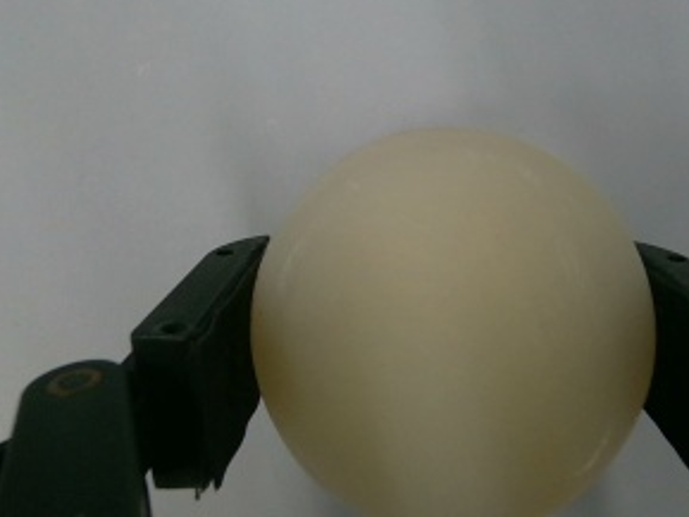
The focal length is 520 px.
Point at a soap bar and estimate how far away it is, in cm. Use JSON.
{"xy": [451, 320], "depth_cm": 6.9}
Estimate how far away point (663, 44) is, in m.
0.110
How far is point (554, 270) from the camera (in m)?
0.070
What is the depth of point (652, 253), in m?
0.087
